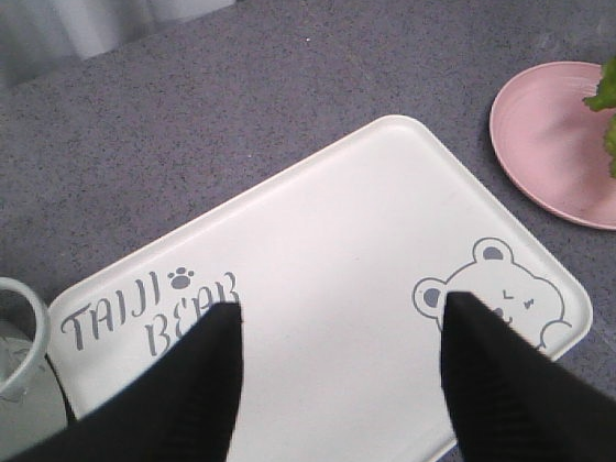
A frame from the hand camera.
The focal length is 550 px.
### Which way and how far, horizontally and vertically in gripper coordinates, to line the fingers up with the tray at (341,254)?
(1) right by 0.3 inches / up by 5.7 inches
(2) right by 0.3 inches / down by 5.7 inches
2

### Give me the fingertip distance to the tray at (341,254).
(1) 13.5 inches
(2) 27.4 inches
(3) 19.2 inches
1

